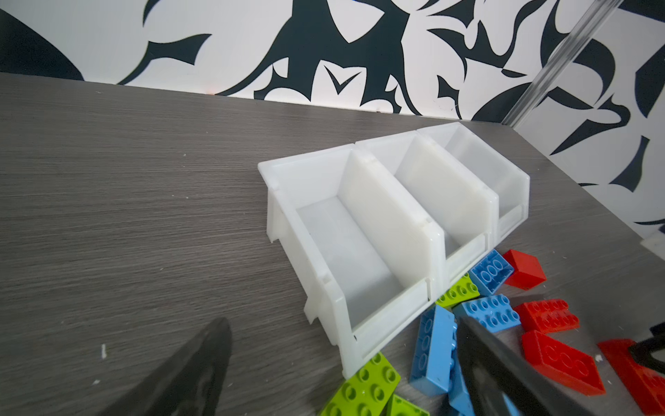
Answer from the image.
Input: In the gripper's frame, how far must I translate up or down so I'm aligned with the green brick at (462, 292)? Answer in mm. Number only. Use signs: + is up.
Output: -121
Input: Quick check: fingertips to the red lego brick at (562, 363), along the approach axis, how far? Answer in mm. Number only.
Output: 76
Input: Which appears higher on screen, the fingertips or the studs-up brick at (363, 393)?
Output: the fingertips
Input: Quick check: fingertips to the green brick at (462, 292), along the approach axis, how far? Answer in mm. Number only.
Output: 130
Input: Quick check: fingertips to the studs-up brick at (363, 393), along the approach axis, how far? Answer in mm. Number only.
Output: 35
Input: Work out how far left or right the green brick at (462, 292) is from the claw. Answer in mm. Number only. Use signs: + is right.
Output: +142
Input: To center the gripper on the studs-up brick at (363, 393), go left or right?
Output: right
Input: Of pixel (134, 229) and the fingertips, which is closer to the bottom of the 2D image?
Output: the fingertips
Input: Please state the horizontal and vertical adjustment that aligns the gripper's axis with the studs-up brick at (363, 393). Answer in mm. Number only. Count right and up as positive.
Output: +19, -118
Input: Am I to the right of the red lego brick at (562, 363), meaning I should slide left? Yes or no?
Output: no
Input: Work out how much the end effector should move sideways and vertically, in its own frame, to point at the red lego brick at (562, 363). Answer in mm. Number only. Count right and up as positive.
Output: +226, -158
